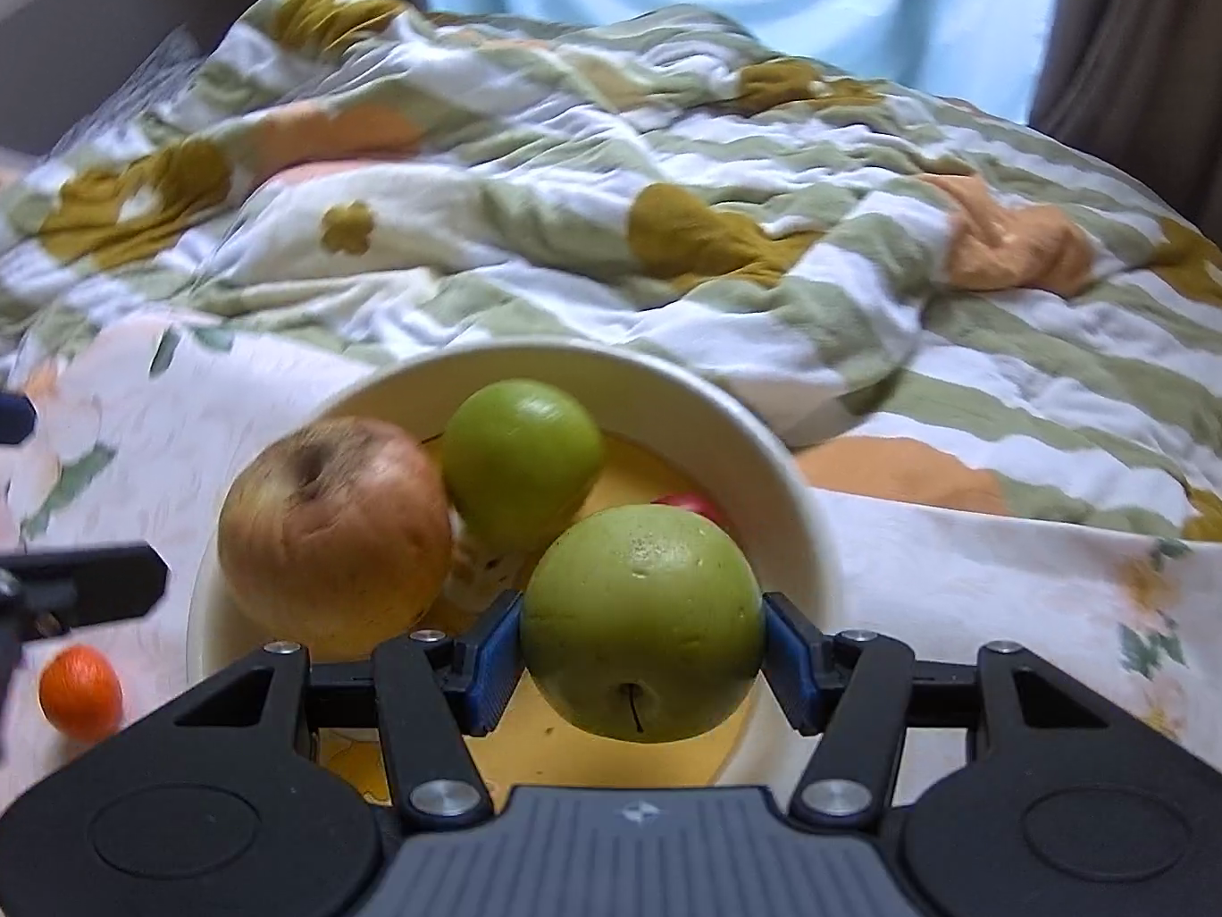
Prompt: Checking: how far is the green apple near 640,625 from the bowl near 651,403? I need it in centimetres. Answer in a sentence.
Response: The distance separating the green apple near 640,625 and the bowl near 651,403 is roughly 13.0 cm.

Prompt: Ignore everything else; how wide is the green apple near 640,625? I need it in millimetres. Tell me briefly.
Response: Width-wise, the green apple near 640,625 comes in at 45 mm.

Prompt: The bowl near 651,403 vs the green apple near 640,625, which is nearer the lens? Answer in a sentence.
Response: Comparing the bowl near 651,403 with the green apple near 640,625, the nearer to the camera is the green apple.

